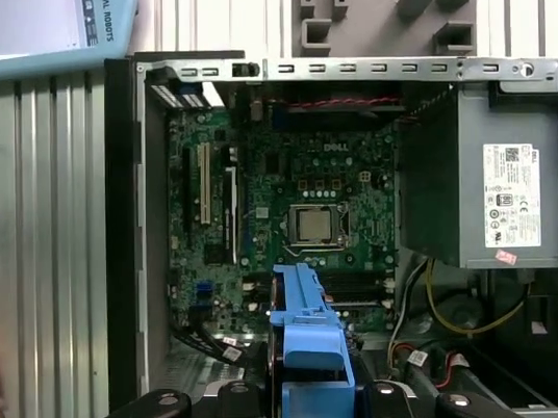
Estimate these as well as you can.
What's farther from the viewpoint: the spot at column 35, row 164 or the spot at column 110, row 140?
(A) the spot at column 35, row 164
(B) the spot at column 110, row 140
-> A
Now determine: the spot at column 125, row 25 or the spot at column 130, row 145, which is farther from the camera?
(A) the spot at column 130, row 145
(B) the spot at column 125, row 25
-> B
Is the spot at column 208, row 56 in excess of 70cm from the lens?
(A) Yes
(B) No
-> B
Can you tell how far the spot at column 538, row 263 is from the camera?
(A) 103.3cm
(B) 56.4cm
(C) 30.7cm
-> C
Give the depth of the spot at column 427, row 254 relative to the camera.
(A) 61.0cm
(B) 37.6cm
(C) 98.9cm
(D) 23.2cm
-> B
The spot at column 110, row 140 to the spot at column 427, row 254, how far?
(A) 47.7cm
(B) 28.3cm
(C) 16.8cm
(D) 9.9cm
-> B
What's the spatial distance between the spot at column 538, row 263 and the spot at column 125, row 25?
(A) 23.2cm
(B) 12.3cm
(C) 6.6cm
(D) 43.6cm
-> D
